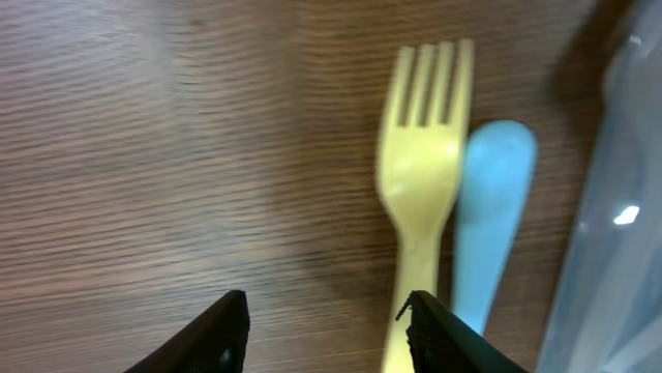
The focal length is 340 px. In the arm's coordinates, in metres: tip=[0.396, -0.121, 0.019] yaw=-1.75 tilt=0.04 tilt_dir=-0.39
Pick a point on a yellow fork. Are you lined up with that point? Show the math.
Yellow fork: at (424, 127)
Spot straight below the gripper: (328, 245)
Gap right in the picture ≈ 0.028 m
Gap up in the picture ≈ 0.046 m
Picture right, in the arm's axes = (cos(yaw), sin(yaw)) = (cos(-1.75), sin(-1.75)) = (-0.178, -0.984)
Picture up, in the arm's axes = (-sin(yaw), cos(yaw)) = (0.984, -0.178)
Move = gap right × picture right + gap up × picture up = 0.028 × (-0.178, -0.984) + 0.046 × (0.984, -0.178) = (0.040, -0.036) m
Target = tip + move = (0.396, -0.121) + (0.040, -0.036) = (0.436, -0.157) m
Distance to move = √(0.040² + (-0.036)²) = 0.054 m
Lined up (within 0.02 m)? 0.054 ≥ 0.02, so no
